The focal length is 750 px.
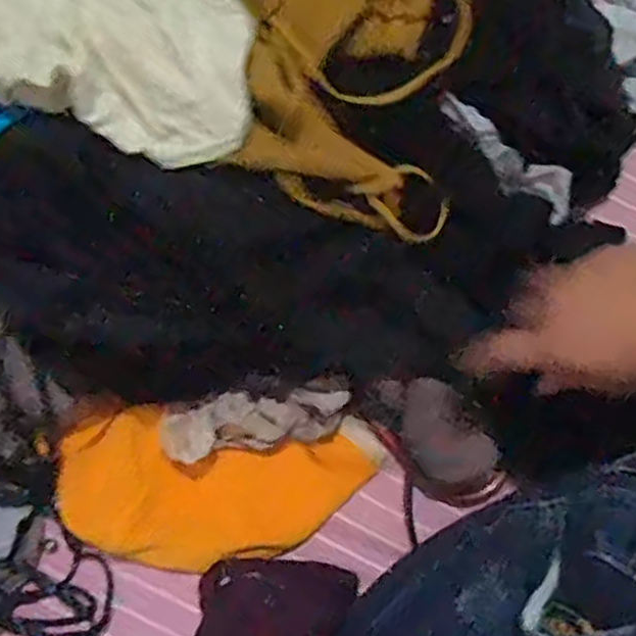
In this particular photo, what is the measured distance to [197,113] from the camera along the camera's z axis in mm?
374

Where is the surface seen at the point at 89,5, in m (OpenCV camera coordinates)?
(-0.113, -0.153, 0.392)

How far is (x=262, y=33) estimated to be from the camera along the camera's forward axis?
1.390ft

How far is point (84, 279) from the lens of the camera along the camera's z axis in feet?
1.558

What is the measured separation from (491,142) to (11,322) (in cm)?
31.6

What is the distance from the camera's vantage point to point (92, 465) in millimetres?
488

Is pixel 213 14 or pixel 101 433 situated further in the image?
pixel 101 433

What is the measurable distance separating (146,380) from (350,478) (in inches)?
6.17

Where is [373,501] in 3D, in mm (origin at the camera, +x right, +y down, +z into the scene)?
(39, 131, 522)

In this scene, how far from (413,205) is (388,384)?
0.120 meters

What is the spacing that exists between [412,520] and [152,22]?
0.353 meters

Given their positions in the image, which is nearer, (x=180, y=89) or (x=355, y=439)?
(x=180, y=89)

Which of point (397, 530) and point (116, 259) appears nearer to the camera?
point (116, 259)

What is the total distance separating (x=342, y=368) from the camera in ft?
1.626

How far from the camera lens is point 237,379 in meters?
0.499

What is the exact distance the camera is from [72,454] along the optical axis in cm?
48.4

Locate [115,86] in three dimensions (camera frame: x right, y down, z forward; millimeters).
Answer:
(-98, -112, 382)

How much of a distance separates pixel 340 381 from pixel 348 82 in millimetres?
185

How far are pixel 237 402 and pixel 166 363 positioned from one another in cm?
5.2

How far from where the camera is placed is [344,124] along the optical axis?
0.450m

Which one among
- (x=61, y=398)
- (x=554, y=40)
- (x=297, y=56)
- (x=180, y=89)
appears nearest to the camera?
(x=180, y=89)

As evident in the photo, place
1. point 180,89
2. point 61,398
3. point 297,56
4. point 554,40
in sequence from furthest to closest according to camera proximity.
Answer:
1. point 554,40
2. point 61,398
3. point 297,56
4. point 180,89

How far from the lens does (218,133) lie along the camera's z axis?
1.219 feet
